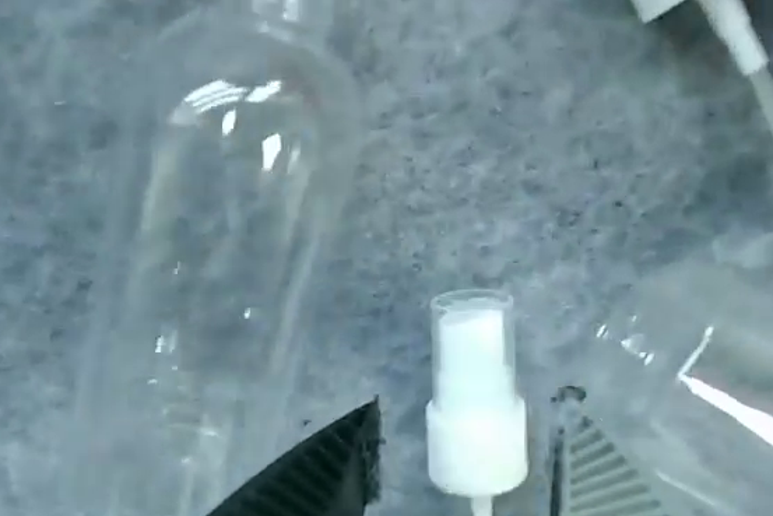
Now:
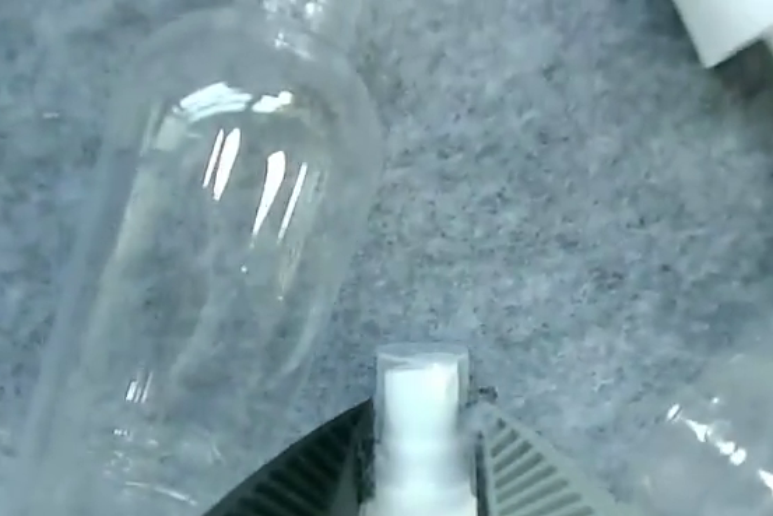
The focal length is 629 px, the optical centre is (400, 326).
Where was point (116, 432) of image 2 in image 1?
[150, 381]
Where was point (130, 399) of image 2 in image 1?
[159, 352]
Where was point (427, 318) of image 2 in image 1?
[411, 262]
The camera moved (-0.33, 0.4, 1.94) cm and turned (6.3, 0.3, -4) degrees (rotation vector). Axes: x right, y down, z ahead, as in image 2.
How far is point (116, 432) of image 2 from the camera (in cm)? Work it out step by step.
In image 1: (150, 381)
Lens distortion: small
Corrected for the turn = (150, 381) rotated by (-6.3, -0.3, 4) degrees = (137, 434)
Shift in x = 137 - 116 = 21 px
Pixels from centre = 137 - 400 = -263 px
Depth = (focal length * move right - pixels from centre * move ahead) / shift = (629 * (-0.33) - (-263) * 1.94) / 21 = (-207.57 - (-510.22)) / 21 = 302.65 / 21 = 14.4 cm
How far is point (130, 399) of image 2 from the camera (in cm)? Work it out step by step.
In image 1: (159, 352)
Lens distortion: small
Corrected for the turn = (159, 352) rotated by (-6.3, -0.3, 4) degrees = (149, 405)
Shift in x = 149 - 130 = 19 px
Pixels from centre = 149 - 400 = -251 px
Depth = (focal length * move right - pixels from centre * move ahead) / shift = (629 * (-0.33) - (-251) * 1.94) / 19 = (-207.57 - (-486.94)) / 19 = 279.37 / 19 = 14.7 cm
